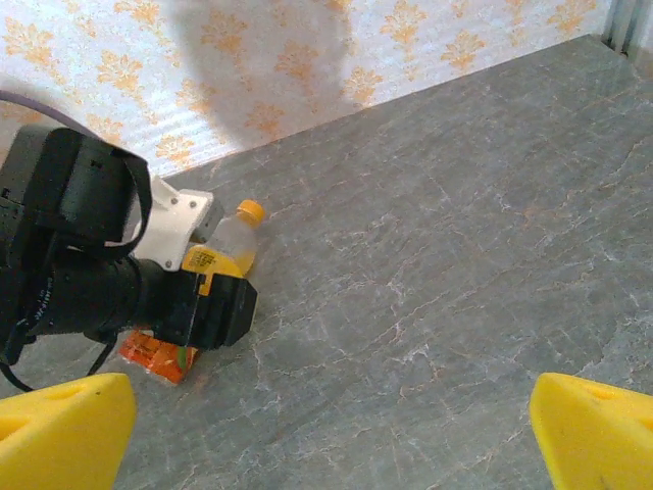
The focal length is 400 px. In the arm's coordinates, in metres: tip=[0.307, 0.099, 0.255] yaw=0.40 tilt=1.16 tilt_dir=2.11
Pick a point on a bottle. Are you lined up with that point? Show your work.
Bottle: at (235, 237)
Spot straight below the gripper: below the image
Gap right in the image ≈ -0.170 m
Gap up in the image ≈ 0.246 m
Image right, in the arm's axes = (cos(yaw), sin(yaw)) = (cos(0.40), sin(0.40)) = (0.921, 0.389)
Image up, in the arm's axes = (-sin(yaw), cos(yaw)) = (-0.389, 0.921)
Move = gap right × image right + gap up × image up = -0.170 × (0.921, 0.389) + 0.246 × (-0.389, 0.921) = (-0.252, 0.160) m
Goal = tip + move = (0.307, 0.099) + (-0.252, 0.160) = (0.055, 0.259) m
Distance to move = √((-0.252)² + 0.160²) = 0.299 m
Lined up (within 0.02 m)? 0.299 ≥ 0.02, so no
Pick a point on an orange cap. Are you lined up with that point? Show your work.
Orange cap: at (255, 211)
Spot straight below the gripper: below the image
Gap right in the image ≈ -0.147 m
Gap up in the image ≈ 0.274 m
Image right, in the arm's axes = (cos(yaw), sin(yaw)) = (cos(0.40), sin(0.40)) = (0.921, 0.389)
Image up, in the arm's axes = (-sin(yaw), cos(yaw)) = (-0.389, 0.921)
Move = gap right × image right + gap up × image up = -0.147 × (0.921, 0.389) + 0.274 × (-0.389, 0.921) = (-0.242, 0.195) m
Goal = tip + move = (0.307, 0.099) + (-0.242, 0.195) = (0.065, 0.294) m
Distance to move = √((-0.242)² + 0.195²) = 0.311 m
Lined up (within 0.02 m)? 0.311 ≥ 0.02, so no
